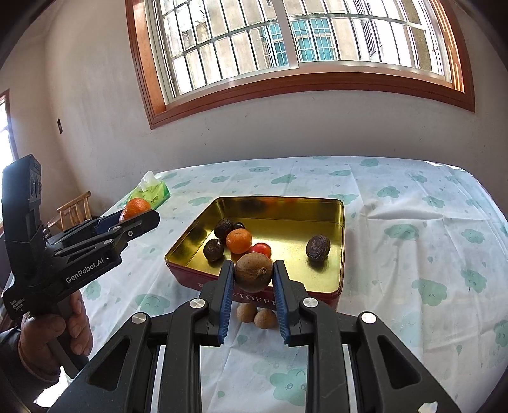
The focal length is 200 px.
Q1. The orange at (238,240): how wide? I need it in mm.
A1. about 40 mm

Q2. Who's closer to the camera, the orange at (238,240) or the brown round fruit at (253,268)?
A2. the brown round fruit

